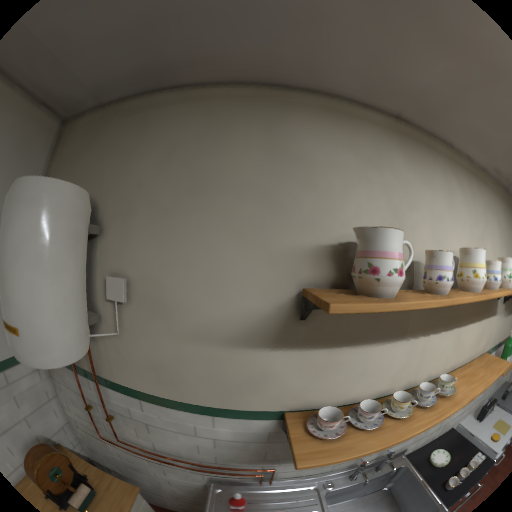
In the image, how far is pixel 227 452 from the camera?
1.862 ft

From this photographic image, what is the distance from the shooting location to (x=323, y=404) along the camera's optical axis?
1.902 ft

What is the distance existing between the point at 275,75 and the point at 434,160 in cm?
79.6

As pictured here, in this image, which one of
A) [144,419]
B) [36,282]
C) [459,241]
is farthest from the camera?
[459,241]

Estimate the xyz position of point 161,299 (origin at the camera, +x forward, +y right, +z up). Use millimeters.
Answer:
(573, -295, -136)

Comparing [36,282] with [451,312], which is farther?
[451,312]

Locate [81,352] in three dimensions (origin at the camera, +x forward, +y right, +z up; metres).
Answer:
(0.410, -0.544, -0.301)

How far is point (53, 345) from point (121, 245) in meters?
0.40

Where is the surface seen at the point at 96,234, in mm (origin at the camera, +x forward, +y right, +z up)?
(569, -578, 78)

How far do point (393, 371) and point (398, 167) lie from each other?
811 millimetres

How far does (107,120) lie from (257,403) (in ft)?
4.24

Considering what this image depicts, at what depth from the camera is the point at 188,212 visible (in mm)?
578

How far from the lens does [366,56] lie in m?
0.35

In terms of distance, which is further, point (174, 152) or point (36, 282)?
point (174, 152)

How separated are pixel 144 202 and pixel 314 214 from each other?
0.54 meters

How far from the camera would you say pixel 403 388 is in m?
0.59

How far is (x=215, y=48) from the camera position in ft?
1.31

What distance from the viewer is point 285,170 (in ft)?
1.92

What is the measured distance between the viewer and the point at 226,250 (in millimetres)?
579

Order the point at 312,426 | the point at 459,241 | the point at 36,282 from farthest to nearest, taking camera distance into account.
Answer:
the point at 459,241 > the point at 312,426 > the point at 36,282

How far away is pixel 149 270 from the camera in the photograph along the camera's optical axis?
573mm

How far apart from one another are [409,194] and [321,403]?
85.7cm

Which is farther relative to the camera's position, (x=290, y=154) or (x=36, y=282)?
(x=290, y=154)
